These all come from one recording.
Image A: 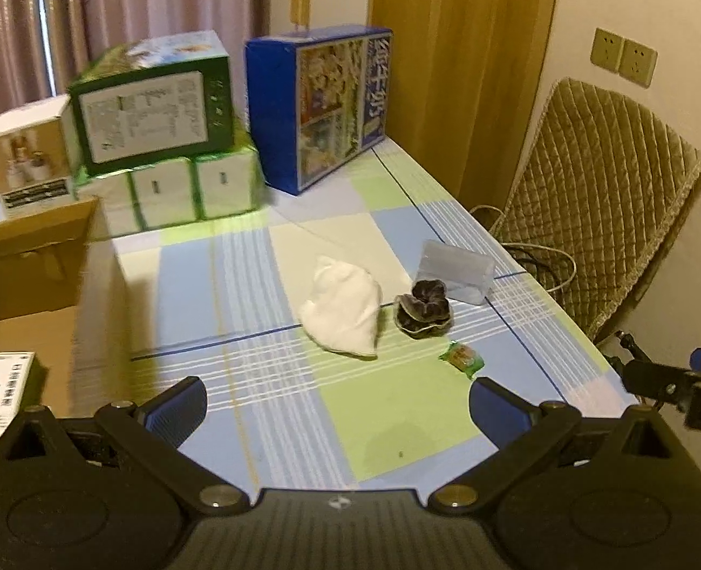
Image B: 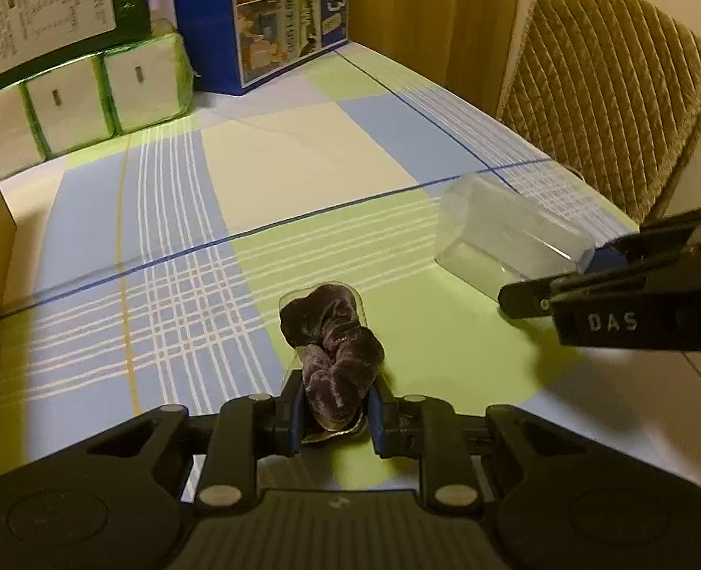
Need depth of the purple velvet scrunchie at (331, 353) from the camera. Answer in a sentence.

The purple velvet scrunchie at (331, 353) sits 14.8 centimeters from the camera.

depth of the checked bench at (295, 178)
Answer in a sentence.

The camera sees the checked bench at (295, 178) at a depth of 30.1 centimeters.

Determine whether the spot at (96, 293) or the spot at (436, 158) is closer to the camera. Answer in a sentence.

From the camera's viewpoint, the closer of the spot at (96, 293) and the spot at (436, 158) is the spot at (96, 293).

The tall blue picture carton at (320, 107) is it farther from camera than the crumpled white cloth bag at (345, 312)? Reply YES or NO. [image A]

YES.

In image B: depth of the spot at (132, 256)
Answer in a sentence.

The spot at (132, 256) appears at a camera distance of 23.9 centimeters.

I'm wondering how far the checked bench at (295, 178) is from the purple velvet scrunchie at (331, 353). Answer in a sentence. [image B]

The 3D distance between the purple velvet scrunchie at (331, 353) and the checked bench at (295, 178) comes to 19.0 centimeters.

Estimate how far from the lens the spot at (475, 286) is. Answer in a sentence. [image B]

The camera depth at the spot at (475, 286) is 23.0 centimeters.

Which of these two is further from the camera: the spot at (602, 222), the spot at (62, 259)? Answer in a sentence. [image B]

Of the spot at (602, 222) and the spot at (62, 259), the one farther from the camera is the spot at (602, 222).

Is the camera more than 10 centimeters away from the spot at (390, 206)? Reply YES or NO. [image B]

YES.

